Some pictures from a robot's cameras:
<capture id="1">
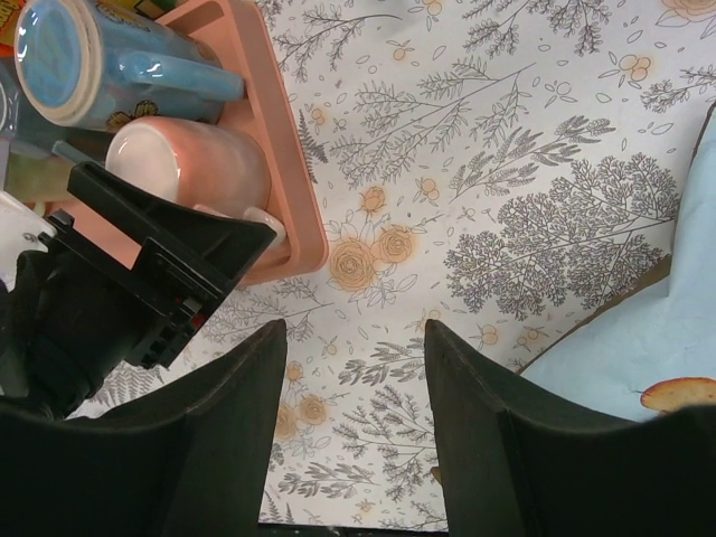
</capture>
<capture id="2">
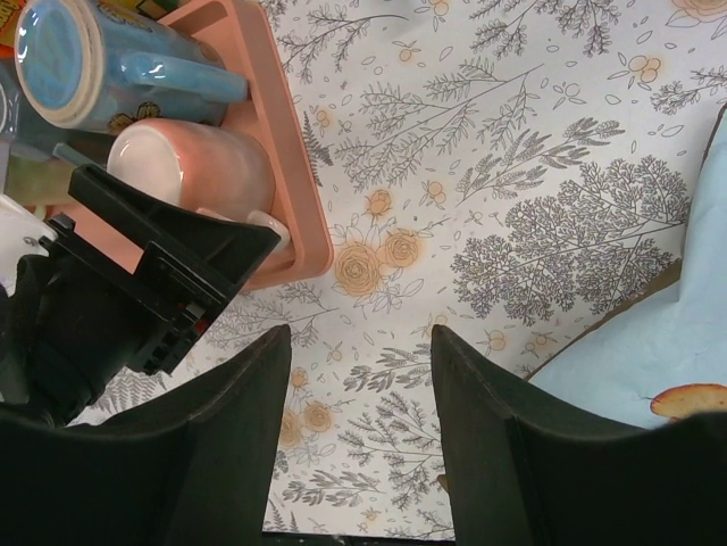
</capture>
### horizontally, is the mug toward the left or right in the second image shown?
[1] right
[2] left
[2] left

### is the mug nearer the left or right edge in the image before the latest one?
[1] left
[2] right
[1] left

